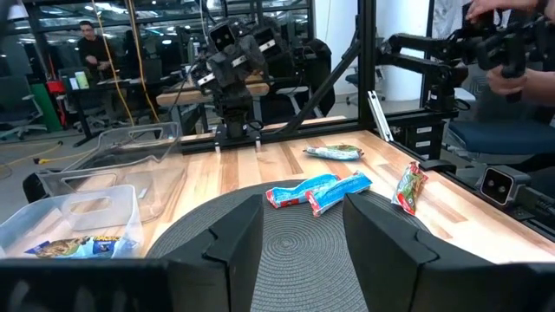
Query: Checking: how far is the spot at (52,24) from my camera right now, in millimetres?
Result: Roughly 3233 millimetres.
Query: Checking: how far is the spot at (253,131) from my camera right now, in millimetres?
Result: Roughly 771 millimetres.
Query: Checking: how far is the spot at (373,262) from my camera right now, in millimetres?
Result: Roughly 79 millimetres.
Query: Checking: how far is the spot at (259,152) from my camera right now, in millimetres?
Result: Roughly 698 millimetres.
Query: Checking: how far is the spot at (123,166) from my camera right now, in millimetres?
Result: Roughly 399 millimetres.
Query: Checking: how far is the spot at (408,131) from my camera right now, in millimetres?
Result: Roughly 810 millimetres.
